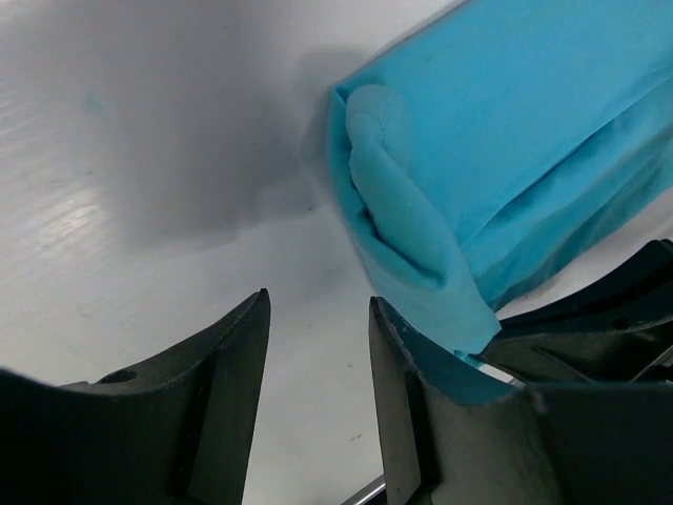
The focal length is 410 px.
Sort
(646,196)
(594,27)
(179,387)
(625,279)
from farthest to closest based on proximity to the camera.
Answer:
(646,196) → (625,279) → (594,27) → (179,387)

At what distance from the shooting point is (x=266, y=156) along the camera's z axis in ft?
0.522

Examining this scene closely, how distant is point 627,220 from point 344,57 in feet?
0.822

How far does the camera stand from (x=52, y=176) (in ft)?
0.429

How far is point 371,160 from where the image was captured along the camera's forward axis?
16.0 centimetres

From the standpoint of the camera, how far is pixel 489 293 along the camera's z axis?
0.265 m

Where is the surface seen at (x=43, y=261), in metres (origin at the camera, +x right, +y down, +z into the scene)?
(-0.103, 0.002, 0.144)

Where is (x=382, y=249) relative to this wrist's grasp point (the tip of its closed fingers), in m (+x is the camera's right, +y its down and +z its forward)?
(0.027, -0.020, 0.033)

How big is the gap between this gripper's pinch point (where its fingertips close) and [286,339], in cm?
7.7

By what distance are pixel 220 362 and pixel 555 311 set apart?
8.71 inches

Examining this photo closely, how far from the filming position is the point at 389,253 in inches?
7.16

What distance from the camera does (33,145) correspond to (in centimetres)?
12.4

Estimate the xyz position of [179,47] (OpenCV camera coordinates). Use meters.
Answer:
(-0.049, -0.065, 0.128)

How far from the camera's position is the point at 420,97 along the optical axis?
17.2 cm

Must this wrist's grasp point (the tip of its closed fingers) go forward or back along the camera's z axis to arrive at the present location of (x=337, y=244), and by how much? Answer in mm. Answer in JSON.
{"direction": "forward", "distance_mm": 51}

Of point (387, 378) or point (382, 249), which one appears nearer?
point (387, 378)

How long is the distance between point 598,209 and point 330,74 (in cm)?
21.5

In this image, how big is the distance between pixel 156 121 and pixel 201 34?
3.1 cm

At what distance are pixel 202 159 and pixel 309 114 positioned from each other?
44 mm

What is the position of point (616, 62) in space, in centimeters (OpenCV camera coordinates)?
(14.6, -10.0, 21.0)

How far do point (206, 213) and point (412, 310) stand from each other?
112 millimetres

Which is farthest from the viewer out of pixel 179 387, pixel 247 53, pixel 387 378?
pixel 247 53

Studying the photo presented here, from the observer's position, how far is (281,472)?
0.287 m

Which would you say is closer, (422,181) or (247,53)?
(247,53)

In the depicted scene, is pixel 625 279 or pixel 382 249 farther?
pixel 625 279

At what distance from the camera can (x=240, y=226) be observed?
171 mm

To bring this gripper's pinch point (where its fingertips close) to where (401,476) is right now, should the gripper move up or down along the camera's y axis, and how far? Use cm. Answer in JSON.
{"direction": "down", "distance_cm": 2.5}
